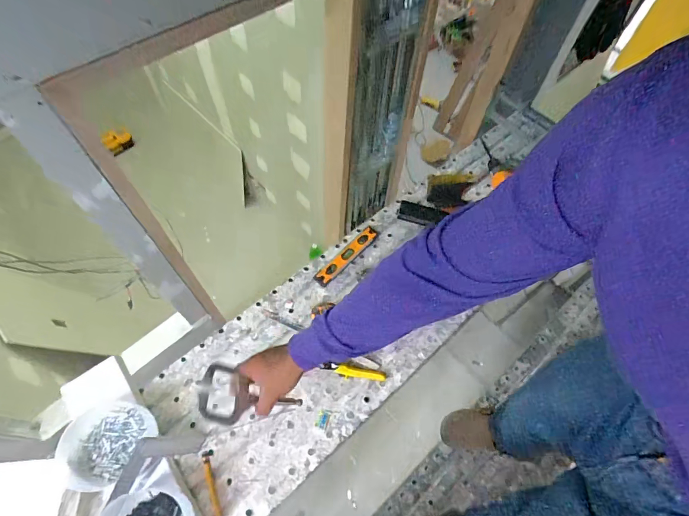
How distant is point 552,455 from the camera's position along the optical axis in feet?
3.682

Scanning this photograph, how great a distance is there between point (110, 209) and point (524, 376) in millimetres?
1337

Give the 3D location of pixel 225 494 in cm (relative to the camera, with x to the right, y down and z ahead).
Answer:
(-23.4, 46.6, 75.0)

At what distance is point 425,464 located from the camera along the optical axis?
1.158m

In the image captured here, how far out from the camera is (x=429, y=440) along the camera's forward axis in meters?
2.407

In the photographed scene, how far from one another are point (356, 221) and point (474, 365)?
1.355 meters

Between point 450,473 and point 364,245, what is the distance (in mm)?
739

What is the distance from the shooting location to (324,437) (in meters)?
0.799

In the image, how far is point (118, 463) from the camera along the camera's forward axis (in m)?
0.731

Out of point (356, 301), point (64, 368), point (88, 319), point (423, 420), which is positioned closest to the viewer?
point (356, 301)

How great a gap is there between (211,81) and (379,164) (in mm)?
1156

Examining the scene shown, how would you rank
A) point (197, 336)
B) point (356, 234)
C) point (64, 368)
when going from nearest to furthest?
point (356, 234) → point (197, 336) → point (64, 368)

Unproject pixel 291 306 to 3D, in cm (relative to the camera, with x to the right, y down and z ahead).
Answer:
(-13.2, 12.1, 95.4)

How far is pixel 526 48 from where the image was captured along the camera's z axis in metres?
1.653

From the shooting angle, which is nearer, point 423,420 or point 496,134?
point 496,134

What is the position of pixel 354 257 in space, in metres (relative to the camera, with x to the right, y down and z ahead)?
(0.028, -0.002, 1.015)

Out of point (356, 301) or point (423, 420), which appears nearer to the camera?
point (356, 301)

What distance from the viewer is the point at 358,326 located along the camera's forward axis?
0.497 meters

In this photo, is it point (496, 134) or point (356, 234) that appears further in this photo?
point (496, 134)

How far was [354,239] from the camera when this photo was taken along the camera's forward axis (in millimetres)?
1033

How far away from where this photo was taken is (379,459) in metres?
2.292

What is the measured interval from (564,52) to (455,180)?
1196mm

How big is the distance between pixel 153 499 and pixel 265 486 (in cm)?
20.3
